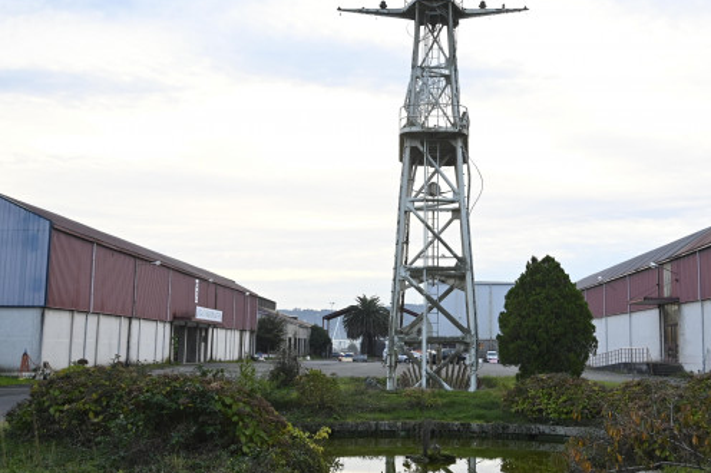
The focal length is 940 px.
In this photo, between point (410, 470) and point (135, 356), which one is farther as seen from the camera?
point (135, 356)

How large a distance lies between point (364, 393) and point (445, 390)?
7.22 ft

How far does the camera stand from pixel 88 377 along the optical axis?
12.4 metres

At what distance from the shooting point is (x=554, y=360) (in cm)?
2358

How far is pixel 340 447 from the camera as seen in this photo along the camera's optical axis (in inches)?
669

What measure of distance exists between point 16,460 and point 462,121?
759 inches

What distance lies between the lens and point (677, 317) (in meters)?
40.0

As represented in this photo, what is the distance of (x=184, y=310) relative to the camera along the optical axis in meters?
54.6

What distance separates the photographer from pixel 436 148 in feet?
91.8

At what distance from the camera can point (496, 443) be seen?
17.6 m

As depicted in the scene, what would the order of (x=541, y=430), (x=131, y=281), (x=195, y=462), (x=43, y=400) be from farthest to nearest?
(x=131, y=281) > (x=541, y=430) > (x=43, y=400) > (x=195, y=462)

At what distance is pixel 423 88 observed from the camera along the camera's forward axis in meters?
28.1

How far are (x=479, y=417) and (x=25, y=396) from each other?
11.5 m

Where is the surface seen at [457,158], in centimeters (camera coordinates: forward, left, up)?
(2706, -299, 228)

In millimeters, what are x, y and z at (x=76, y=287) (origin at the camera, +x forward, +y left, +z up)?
(38472, 11048, -1986)

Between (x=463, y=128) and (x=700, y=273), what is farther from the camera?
(x=700, y=273)

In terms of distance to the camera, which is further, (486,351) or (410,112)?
(486,351)

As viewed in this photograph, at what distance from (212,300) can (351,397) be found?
1604 inches

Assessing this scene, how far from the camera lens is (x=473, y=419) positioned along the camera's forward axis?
19.4m

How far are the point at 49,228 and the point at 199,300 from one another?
75.0 feet

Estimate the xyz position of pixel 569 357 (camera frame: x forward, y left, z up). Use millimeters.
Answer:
(23542, -5425, -3059)

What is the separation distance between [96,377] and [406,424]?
787cm

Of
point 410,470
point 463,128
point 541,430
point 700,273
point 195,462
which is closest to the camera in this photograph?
point 195,462
